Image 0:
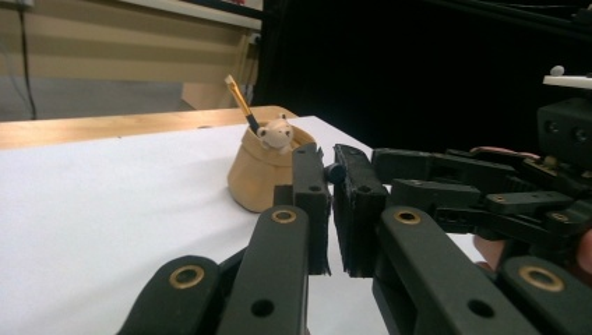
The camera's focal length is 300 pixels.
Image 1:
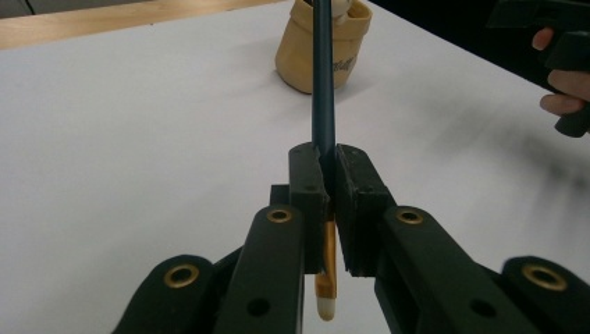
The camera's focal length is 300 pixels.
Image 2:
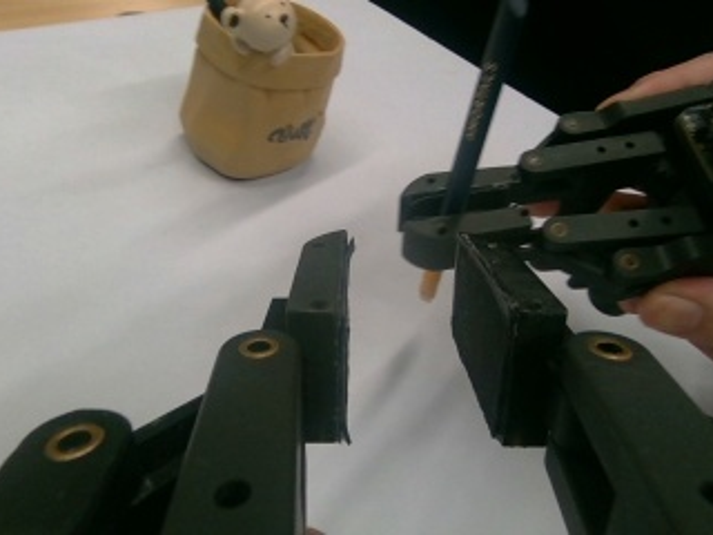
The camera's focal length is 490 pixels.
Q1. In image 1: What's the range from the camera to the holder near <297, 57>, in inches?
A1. 11

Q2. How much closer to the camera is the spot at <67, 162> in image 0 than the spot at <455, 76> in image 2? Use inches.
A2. 7

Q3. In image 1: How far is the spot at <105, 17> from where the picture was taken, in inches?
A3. 14

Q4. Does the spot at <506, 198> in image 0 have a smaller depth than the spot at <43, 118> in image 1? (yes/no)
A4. Yes

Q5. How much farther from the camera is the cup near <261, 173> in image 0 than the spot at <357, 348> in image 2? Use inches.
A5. 3

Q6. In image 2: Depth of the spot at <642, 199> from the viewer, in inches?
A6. 7

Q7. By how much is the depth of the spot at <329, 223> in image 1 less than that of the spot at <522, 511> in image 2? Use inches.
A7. 4

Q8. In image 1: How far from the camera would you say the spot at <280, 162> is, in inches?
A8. 9

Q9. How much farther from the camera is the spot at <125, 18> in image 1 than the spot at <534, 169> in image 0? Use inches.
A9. 8

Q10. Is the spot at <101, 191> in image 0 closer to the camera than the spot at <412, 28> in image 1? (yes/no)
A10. Yes

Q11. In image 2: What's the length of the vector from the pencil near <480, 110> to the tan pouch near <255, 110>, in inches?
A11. 6

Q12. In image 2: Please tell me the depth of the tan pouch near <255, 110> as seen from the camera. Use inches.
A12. 10

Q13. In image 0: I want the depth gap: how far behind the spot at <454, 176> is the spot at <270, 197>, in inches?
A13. 5

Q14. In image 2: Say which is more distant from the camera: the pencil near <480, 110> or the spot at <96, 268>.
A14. spot at <96, 268>

